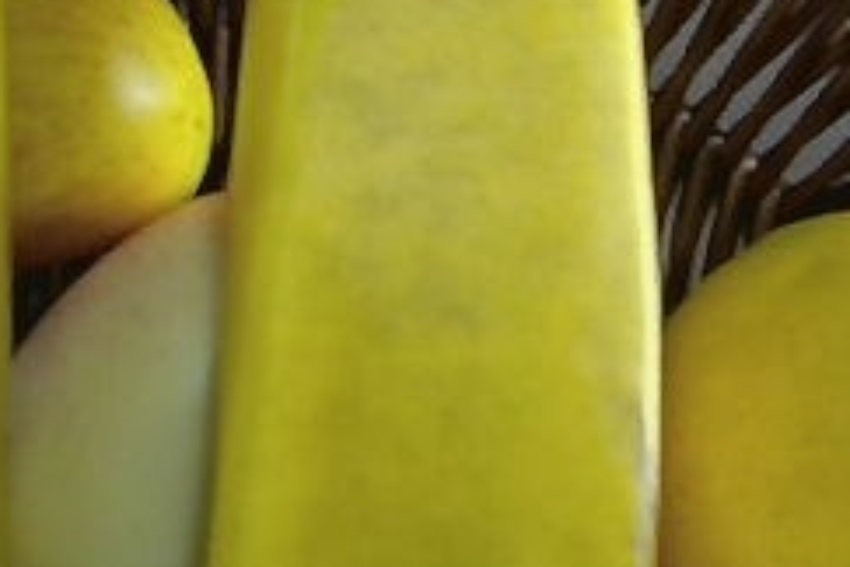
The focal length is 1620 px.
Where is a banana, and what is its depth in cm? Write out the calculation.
Position in the image: (438, 355)
Endpoints: (226, 301), (655, 323)
Span in pixels = √((655 − 226)² + (323 − 301)²) = 430 px
Actual span ≈ 3.5 cm
Distance from the camera = focal length × actual span ÷ span in pixels = 1620 × 3.5 ÷ 430 = 13.2 cm
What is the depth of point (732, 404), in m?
0.174
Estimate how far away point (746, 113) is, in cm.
23.0
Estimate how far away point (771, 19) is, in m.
0.218
